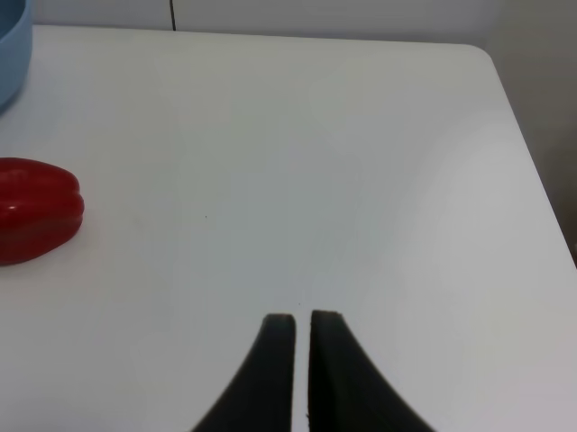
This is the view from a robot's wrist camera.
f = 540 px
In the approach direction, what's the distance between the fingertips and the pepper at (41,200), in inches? 10.7 inches
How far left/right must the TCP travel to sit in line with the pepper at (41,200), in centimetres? Left 18.0 centimetres
